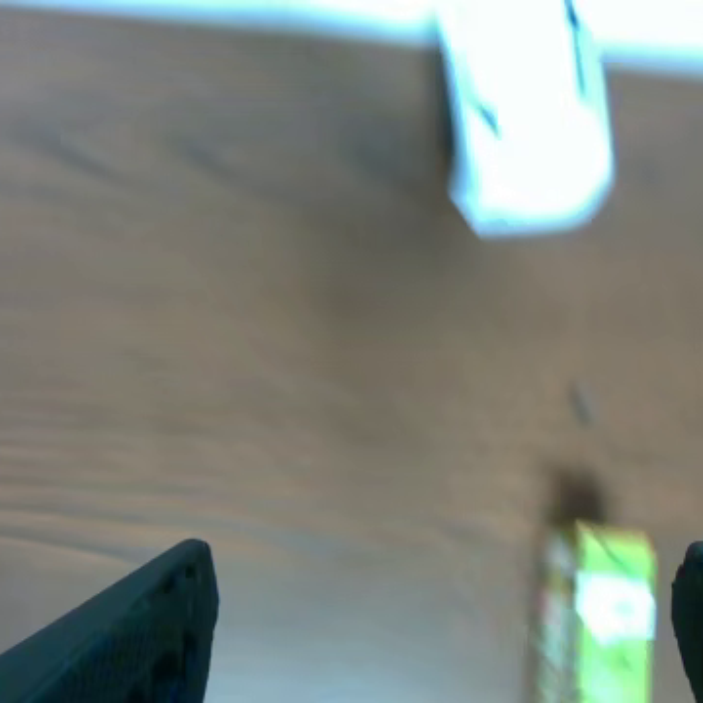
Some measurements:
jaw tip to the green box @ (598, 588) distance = 250mm
